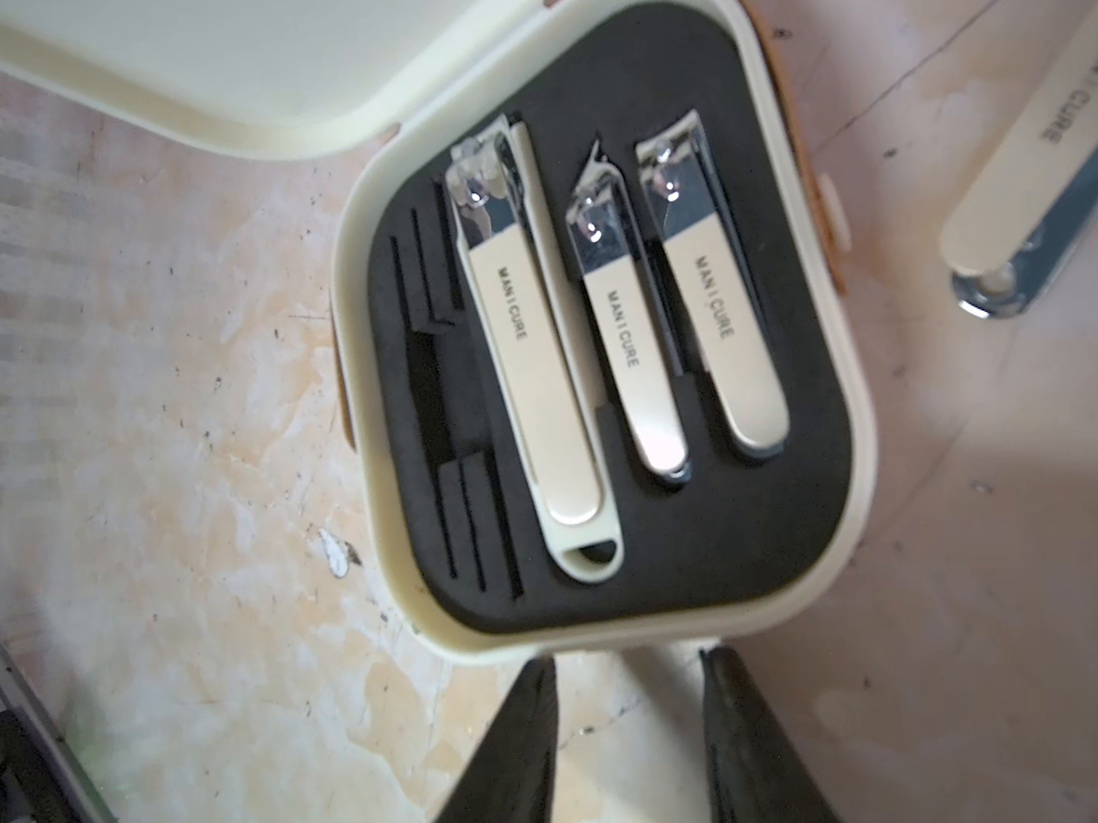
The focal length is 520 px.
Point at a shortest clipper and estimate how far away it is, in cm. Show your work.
Pixel: (676, 169)
Opposite edges: (663, 131), (763, 457)
Apparent size = √((763 − 663)² + (457 − 131)²) = 341 px
True size ≈ 5.5 cm
Depth = focal length × true size / apparent size = 520 × 5.5 / 341 = 8.4 cm
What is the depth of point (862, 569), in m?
0.088
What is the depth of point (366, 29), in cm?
10.7
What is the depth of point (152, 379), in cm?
21.3
